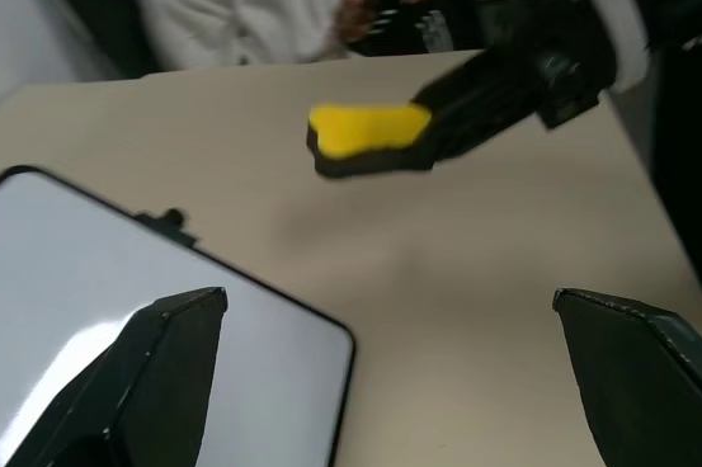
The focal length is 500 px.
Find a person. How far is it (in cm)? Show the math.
Pixel: (251, 8)
Edges: (141, 13), (358, 13)
Span in pixels = 358 - 141 = 217 px
Real span ≈ 36.3 cm
Distance = focal length * real span / span in pixels = 500 * 36.3 / 217 = 83.6 cm
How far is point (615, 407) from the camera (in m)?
0.082
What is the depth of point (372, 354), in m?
0.278
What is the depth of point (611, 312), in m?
0.084
